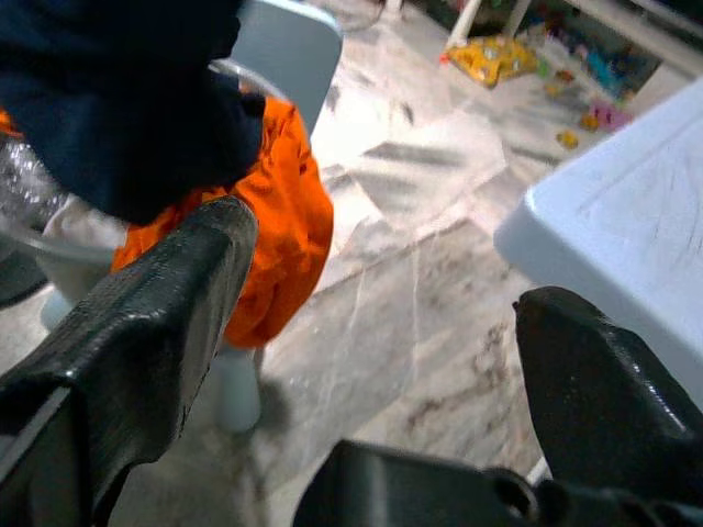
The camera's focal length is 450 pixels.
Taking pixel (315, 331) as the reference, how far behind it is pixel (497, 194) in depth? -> Roughly 0.379 meters
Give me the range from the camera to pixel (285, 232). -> Roughly 0.351 meters
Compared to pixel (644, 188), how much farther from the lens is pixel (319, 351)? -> Roughly 0.639 meters
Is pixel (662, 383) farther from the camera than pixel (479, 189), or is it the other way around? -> Pixel (479, 189)
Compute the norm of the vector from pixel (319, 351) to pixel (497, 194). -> Roughly 0.762 meters
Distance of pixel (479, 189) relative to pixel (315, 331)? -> Roughly 0.704 meters
